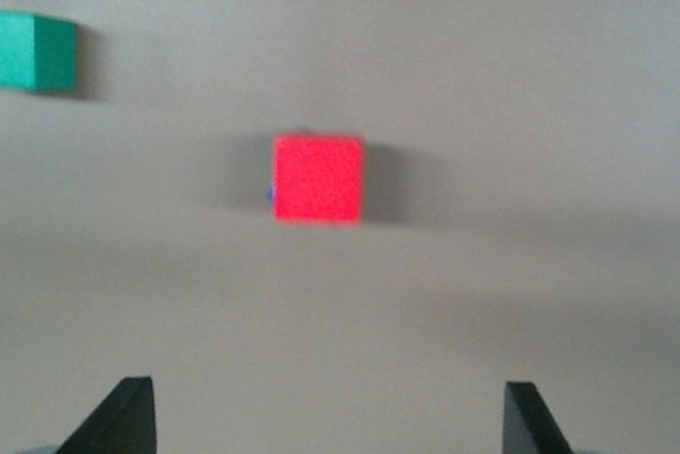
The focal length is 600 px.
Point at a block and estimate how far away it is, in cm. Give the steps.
Pixel: (20, 50)
Opposite edges: (16, 87), (22, 12)
Apparent size = sqrt((22 - 16)**2 + (87 - 12)**2) = 75 px
Physical size ~ 4.9 cm
Depth = focal length * physical size / apparent size = 600 * 4.9 / 75 = 39.2 cm
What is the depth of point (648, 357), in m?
0.452
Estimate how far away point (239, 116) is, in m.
0.437
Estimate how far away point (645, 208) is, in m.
0.436
